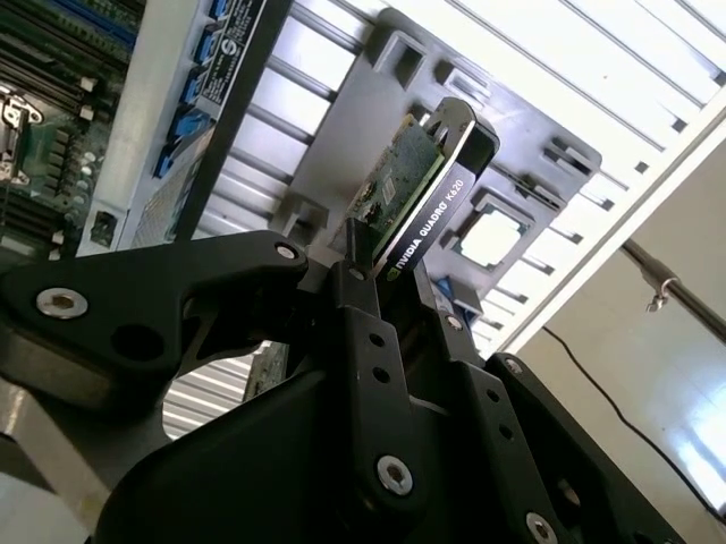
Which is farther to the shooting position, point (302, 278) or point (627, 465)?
point (627, 465)

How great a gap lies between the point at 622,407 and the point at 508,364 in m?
2.19

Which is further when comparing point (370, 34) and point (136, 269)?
point (370, 34)

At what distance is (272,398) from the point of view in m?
0.07

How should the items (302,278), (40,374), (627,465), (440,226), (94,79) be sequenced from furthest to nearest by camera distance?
1. (627,465)
2. (94,79)
3. (440,226)
4. (302,278)
5. (40,374)

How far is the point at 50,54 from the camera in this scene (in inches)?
12.09

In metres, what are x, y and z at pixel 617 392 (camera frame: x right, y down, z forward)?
(1.083, 0.516, 1.883)

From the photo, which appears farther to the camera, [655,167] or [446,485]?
[655,167]

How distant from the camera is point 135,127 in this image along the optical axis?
19.1 centimetres

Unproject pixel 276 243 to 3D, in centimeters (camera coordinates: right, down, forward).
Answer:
(-2.1, -0.7, 11.0)

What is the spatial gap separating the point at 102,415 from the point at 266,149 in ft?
1.08

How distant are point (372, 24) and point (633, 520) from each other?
0.34 metres

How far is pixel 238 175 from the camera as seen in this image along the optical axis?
0.38m

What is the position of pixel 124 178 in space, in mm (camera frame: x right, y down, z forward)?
(-108, -42, 203)

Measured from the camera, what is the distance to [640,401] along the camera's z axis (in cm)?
192.0

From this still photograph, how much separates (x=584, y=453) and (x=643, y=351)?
2.03 meters

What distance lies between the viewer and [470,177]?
127mm

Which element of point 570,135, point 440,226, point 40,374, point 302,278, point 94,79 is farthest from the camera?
point 570,135

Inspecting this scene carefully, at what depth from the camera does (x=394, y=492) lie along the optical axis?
0.06 m

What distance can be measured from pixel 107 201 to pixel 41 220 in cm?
22.4

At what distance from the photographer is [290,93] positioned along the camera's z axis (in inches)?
13.65

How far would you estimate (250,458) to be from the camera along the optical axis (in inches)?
2.49
